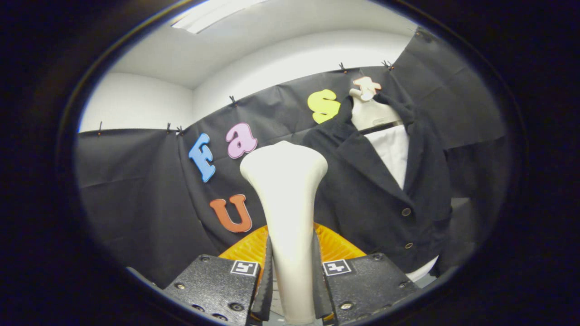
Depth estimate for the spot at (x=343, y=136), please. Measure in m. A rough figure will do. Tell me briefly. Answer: Somewhere near 0.31 metres.
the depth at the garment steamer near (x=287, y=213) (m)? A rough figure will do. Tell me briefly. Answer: Around 0.11 metres.
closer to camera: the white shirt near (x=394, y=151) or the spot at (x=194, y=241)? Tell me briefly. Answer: That's the white shirt near (x=394, y=151).
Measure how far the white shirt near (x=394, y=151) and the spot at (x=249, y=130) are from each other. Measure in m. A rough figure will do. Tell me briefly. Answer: It's about 0.76 metres.
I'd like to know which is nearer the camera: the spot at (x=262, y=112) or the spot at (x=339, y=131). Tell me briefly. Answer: That would be the spot at (x=339, y=131).
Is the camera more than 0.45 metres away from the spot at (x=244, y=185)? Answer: yes
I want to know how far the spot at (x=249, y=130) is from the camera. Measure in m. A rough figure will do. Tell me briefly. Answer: About 0.82 metres from the camera.
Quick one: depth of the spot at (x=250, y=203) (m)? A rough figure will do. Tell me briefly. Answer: Maybe 0.81 metres.
